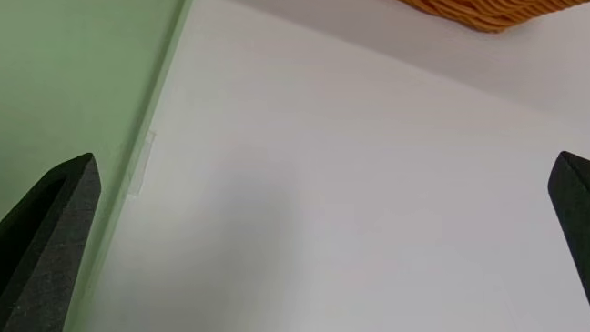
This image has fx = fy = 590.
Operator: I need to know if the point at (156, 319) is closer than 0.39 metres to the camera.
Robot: Yes.
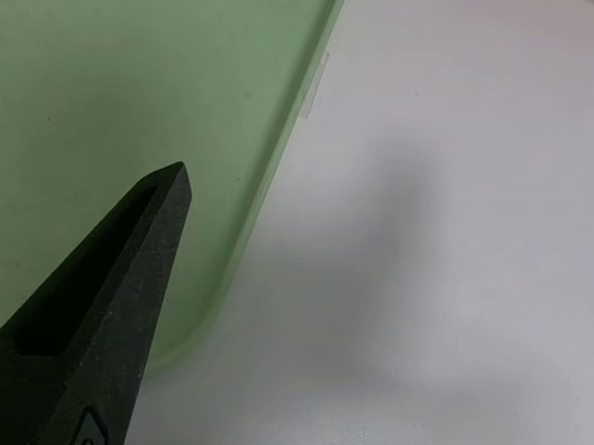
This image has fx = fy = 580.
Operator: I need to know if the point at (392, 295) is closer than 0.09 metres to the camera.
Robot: No.
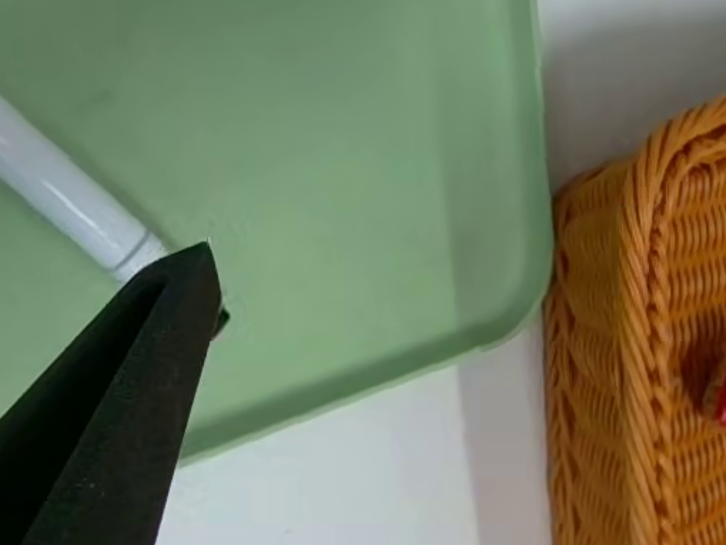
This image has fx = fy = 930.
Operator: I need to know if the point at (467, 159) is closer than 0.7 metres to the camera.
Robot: Yes.
